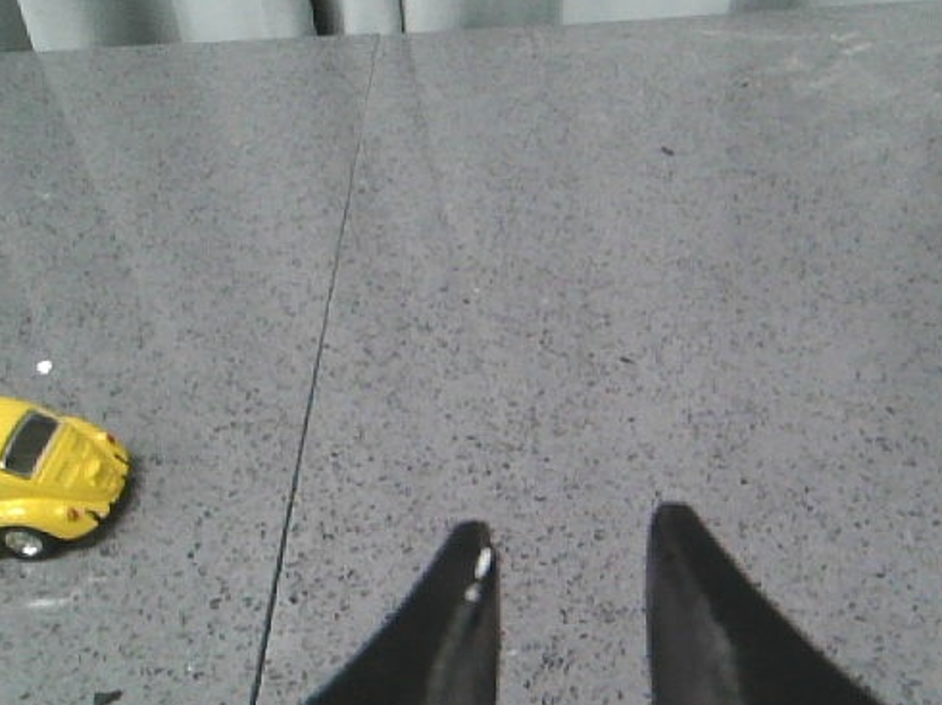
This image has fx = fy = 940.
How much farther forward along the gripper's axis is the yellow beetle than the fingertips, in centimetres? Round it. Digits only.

17

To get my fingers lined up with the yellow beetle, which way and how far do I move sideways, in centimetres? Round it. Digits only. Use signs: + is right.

-17

